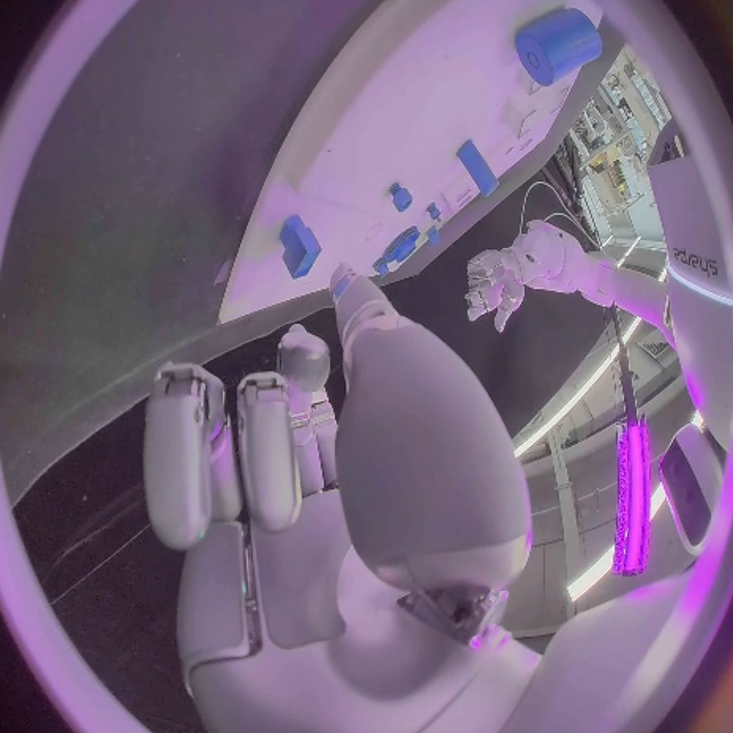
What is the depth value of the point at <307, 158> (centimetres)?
7.5

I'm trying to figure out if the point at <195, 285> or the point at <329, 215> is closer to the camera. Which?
point at <195, 285>

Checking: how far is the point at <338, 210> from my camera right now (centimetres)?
13.6

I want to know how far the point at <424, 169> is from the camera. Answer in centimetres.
12.9

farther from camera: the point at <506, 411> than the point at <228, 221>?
yes

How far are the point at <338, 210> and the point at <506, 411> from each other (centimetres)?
137.2

